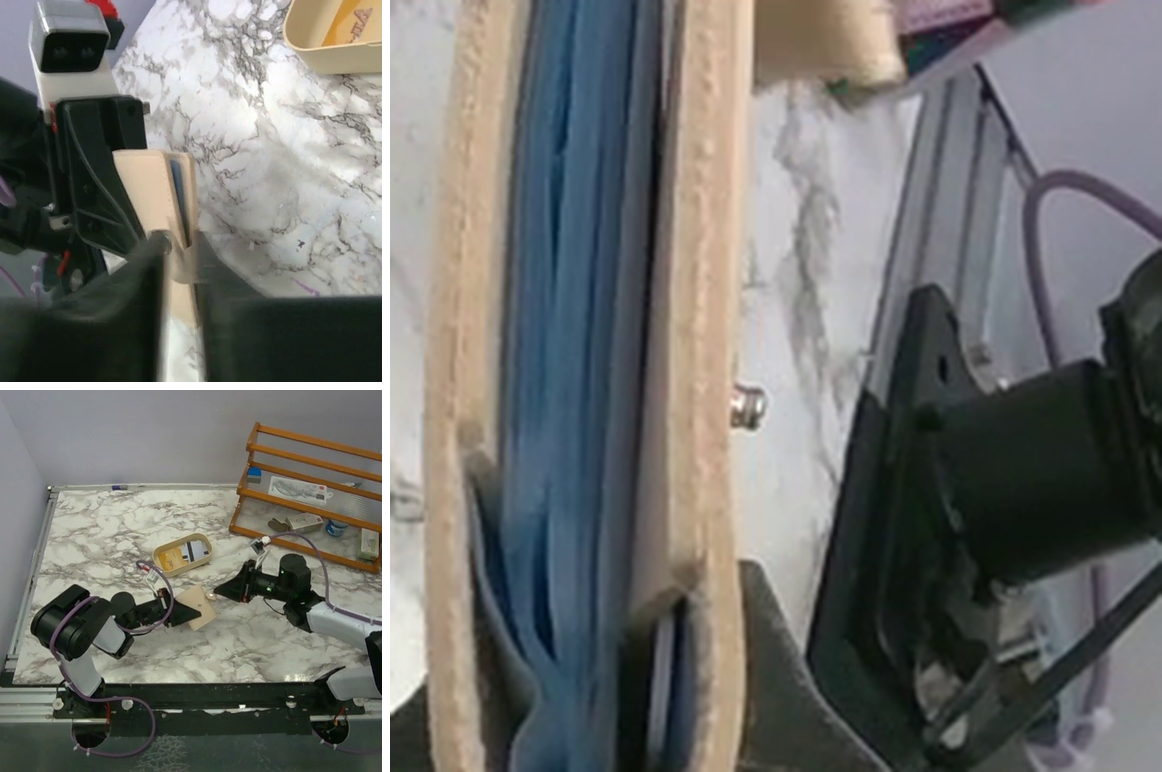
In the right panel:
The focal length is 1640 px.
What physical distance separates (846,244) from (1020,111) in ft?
0.85

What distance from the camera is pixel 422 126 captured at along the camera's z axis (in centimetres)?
34.2

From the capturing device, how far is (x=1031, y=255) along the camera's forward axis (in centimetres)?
75.1

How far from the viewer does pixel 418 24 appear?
1.162 ft

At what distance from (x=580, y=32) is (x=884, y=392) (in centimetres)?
45.7

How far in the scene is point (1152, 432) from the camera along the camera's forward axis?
19.13 inches

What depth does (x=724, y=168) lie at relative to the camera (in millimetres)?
85

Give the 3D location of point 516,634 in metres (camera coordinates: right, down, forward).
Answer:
(-0.012, 0.012, 0.078)

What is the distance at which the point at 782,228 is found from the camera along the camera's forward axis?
0.51 m

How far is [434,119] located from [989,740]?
0.810ft

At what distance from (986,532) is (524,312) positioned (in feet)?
1.43

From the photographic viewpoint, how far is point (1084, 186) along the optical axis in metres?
0.80

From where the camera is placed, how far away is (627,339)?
8.6 centimetres

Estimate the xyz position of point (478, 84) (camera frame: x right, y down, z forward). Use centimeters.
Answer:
(-1.6, -1.6, 8.5)

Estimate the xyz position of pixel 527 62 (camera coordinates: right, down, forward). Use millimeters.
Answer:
(-14, -18, 89)

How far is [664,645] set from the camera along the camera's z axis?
78 millimetres
